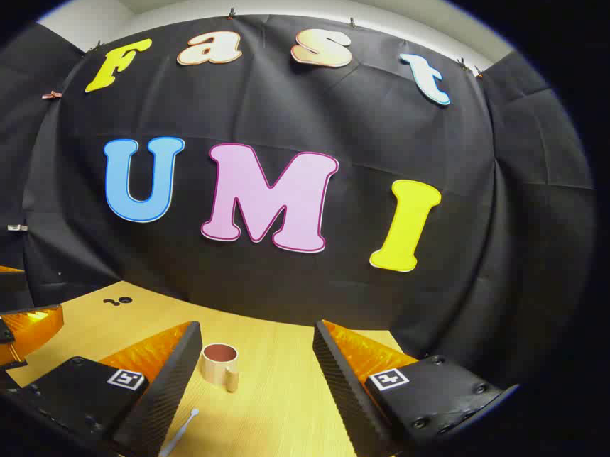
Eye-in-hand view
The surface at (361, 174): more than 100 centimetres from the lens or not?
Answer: no
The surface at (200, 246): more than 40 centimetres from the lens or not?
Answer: yes
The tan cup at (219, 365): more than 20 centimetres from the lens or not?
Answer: yes
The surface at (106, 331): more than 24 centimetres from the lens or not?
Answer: yes
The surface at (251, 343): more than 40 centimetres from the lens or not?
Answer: yes
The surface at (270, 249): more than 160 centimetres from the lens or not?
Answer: no
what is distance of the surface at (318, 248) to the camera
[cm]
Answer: roughly 64.5 centimetres
